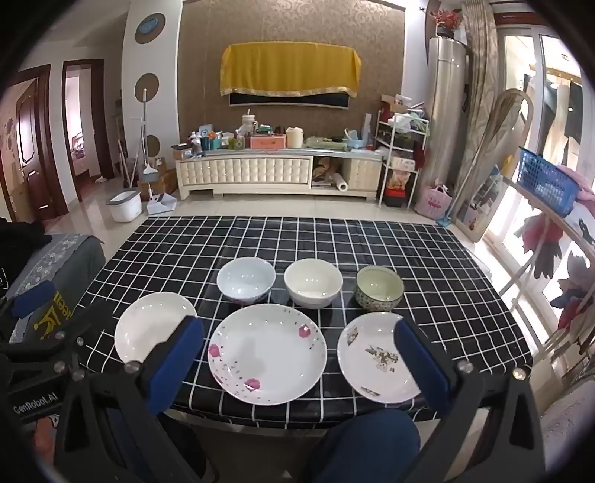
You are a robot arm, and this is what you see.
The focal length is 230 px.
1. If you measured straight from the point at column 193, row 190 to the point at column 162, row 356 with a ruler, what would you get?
Around 201 cm
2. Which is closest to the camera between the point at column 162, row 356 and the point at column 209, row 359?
The point at column 162, row 356
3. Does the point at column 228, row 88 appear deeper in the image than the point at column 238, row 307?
Yes
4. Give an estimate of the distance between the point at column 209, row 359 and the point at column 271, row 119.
Around 198 cm
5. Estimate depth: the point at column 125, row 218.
Around 145 cm
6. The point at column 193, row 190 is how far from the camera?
Around 179 cm
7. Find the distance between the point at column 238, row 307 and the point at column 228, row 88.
Around 188 cm
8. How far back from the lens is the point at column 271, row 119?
Around 175 cm
